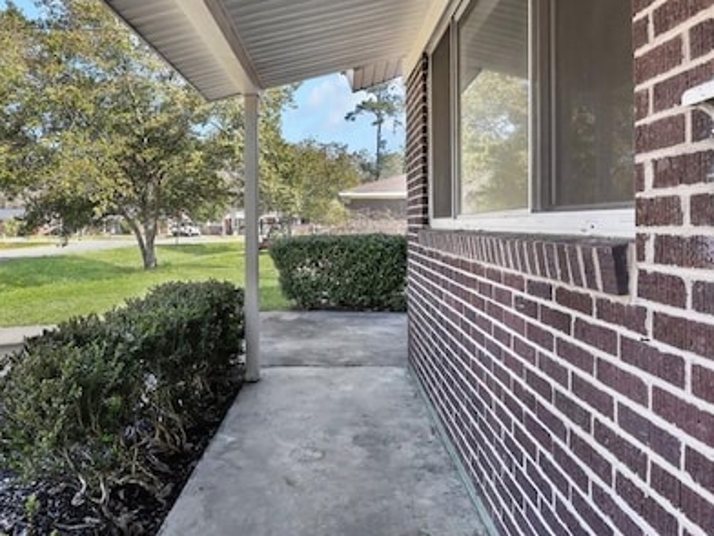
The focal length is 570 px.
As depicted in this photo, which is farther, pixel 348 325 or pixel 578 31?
pixel 348 325

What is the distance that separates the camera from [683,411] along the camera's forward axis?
1.25 metres

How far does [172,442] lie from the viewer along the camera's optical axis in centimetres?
363

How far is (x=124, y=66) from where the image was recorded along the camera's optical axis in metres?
12.6

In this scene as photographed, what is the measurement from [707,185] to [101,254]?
21256 millimetres

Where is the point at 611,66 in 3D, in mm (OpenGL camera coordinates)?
(762, 609, -1702)

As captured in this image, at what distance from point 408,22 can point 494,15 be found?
1716mm

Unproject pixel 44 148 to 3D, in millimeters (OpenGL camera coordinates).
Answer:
(-7407, 2834, -12865)

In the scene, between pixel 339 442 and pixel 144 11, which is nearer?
pixel 144 11

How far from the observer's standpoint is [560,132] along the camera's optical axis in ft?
6.68

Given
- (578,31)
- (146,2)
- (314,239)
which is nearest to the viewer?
(578,31)

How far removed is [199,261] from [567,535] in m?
17.2

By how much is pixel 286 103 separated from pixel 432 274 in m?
11.5

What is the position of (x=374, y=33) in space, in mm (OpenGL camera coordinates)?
(135, 1892, -4445)

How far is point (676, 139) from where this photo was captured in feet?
4.08

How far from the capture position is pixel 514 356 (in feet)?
7.93

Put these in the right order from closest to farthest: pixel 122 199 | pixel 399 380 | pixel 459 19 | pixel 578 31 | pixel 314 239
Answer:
pixel 578 31, pixel 459 19, pixel 399 380, pixel 314 239, pixel 122 199

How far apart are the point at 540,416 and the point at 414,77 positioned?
3.68m

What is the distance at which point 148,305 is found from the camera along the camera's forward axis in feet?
13.4

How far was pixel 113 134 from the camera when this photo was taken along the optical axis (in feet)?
41.8

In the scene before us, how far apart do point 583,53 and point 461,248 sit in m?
1.43

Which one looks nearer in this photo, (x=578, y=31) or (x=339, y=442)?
(x=578, y=31)

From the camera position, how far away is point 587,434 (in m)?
1.72
